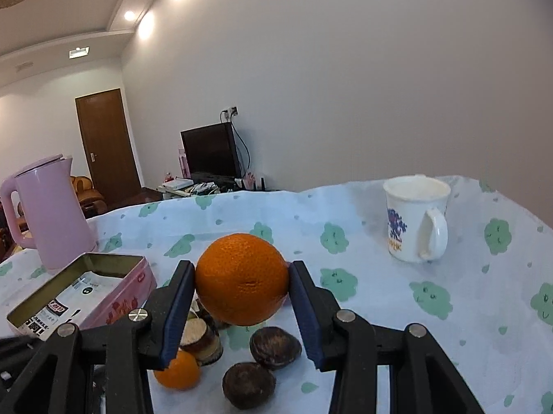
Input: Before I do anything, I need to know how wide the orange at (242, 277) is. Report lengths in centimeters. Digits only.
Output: 4.2
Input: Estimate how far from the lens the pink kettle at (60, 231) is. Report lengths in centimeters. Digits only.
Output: 39.8
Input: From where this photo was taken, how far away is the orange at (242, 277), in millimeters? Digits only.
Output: 102
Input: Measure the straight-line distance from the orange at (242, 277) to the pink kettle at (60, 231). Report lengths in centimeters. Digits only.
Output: 46.0
